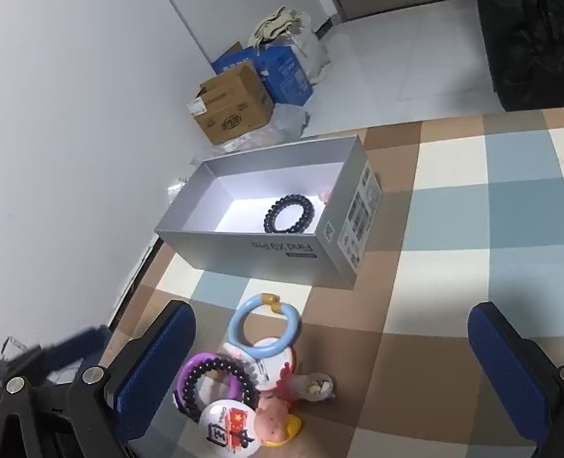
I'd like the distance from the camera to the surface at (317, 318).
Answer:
221 mm.
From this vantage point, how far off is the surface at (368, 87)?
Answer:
1282 mm.
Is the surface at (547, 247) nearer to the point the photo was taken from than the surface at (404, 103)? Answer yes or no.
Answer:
Yes.
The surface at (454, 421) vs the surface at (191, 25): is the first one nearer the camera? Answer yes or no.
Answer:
Yes.
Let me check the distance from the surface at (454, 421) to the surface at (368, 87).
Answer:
1383 mm.
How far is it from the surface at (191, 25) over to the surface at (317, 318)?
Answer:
1427 mm.
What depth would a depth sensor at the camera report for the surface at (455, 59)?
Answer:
1114 mm.
